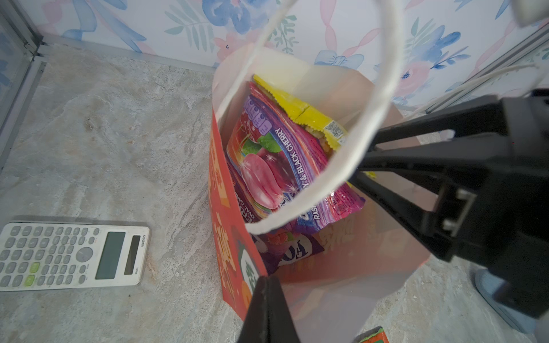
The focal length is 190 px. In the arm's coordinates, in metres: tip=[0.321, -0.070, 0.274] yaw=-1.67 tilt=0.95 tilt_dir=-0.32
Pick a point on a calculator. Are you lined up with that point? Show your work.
Calculator: pixel (52, 255)
Going straight down, the gripper lands at: (247, 283)
Offset right in the picture ≈ -0.225 m
Offset up in the picture ≈ 0.029 m
Picture right, in the arm's axes = (cos(yaw), sin(yaw)) = (cos(-1.67), sin(-1.67)) = (-0.099, -0.995)
Picture up, in the arm's axes = (-sin(yaw), cos(yaw)) = (0.995, -0.099)
Move = offset right × picture right + offset up × picture up = -0.225 × (-0.099, -0.995) + 0.029 × (0.995, -0.099) = (0.051, 0.221) m
Goal = tip + move = (0.321, -0.070) + (0.051, 0.221) = (0.372, 0.151) m
Distance to move = √(0.051² + 0.221²) = 0.227 m
Lined up (within 0.02 m)? 0.227 ≥ 0.02, so no
